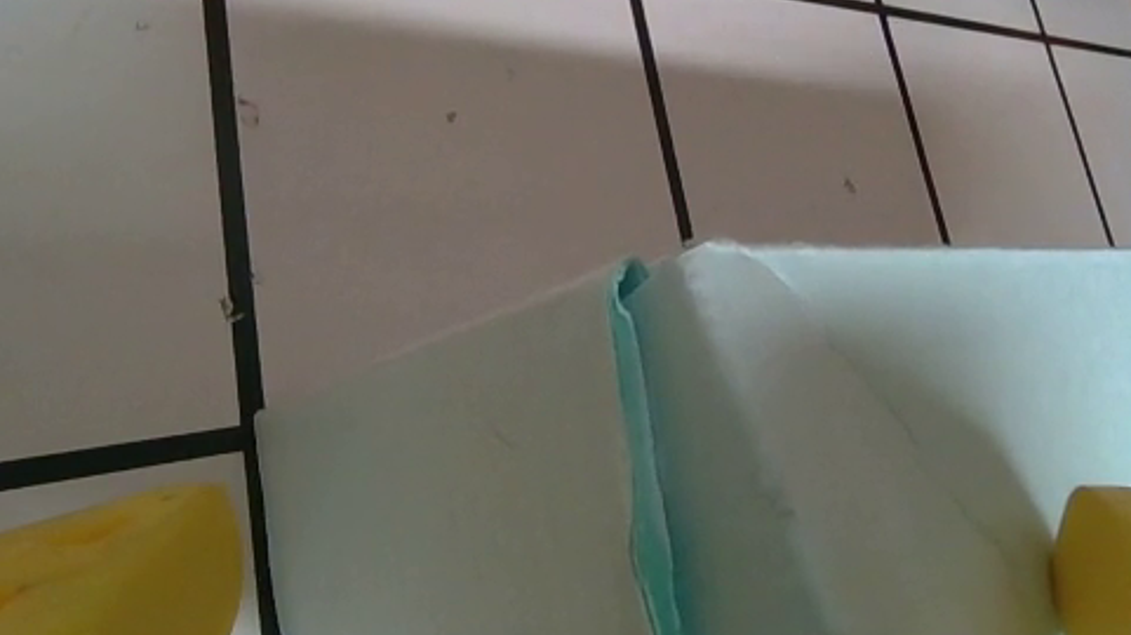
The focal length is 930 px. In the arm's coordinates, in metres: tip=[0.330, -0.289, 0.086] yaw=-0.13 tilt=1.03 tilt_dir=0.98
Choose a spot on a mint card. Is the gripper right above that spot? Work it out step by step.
Mint card: at (824, 450)
Where the gripper would land: (644, 534)
Error right in the image: about -0.001 m
Error up in the image: about 0.006 m
Image right, in the arm's axes = (cos(yaw), sin(yaw)) = (cos(-0.13), sin(-0.13)) = (0.992, -0.130)
Image up, in the arm's axes = (-sin(yaw), cos(yaw)) = (0.130, 0.992)
Move = error right * image right + error up * image up = -0.001 * (0.992, -0.130) + 0.006 * (0.130, 0.992) = (0.000, 0.006) m
Goal = tip + move = (0.330, -0.289) + (0.000, 0.006) = (0.330, -0.283) m
Distance to move = sqrt(0.000^2 + 0.006^2) = 0.006 m
Lined up (within 0.02 m)? 0.006 < 0.02, so yes
